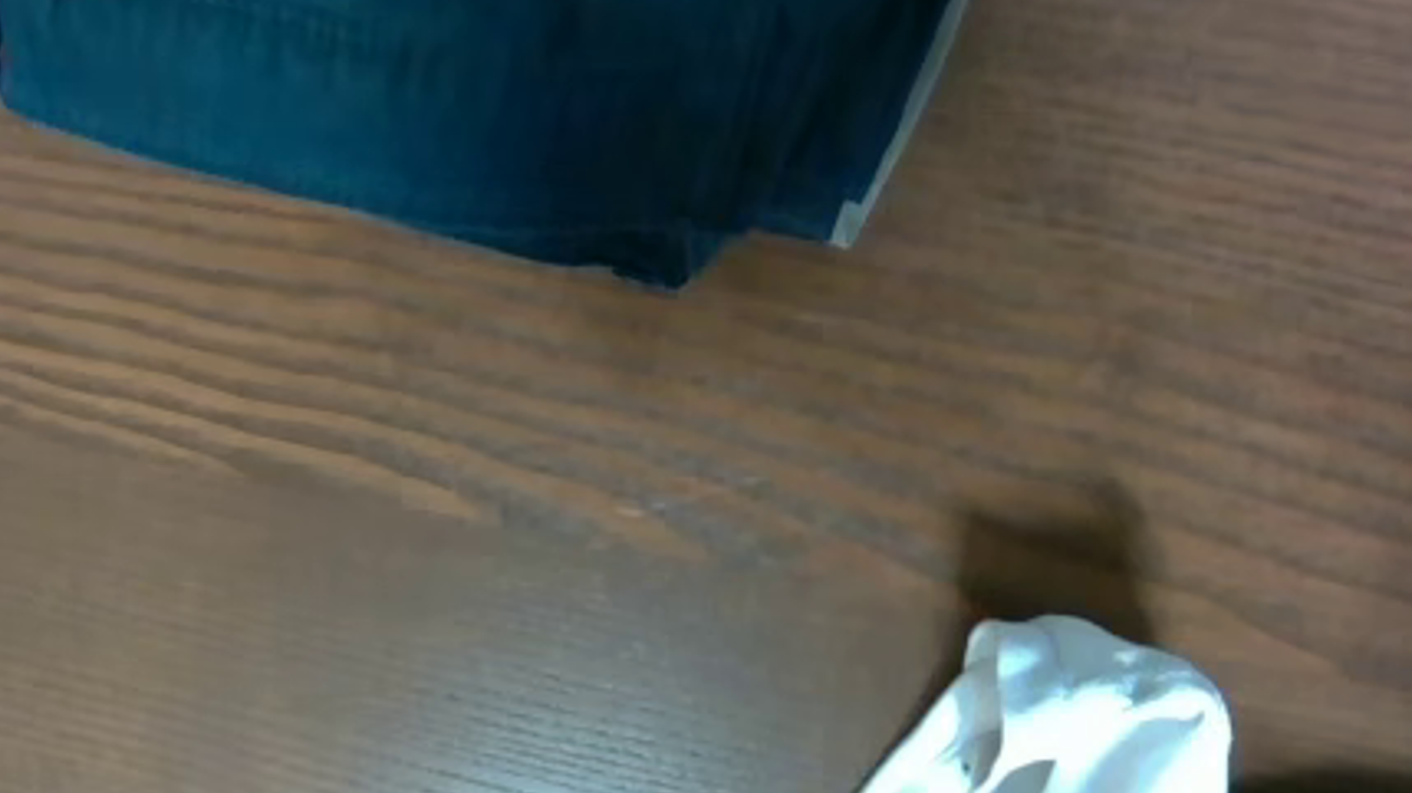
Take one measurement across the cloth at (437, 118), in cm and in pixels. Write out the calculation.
Real size ≈ 22.0 cm
Edge pixels: (27, 118), (913, 118)
Size in the image = 913 - 27 = 886 px
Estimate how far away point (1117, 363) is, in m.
0.278
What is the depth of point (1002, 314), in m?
0.281
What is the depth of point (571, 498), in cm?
29.7
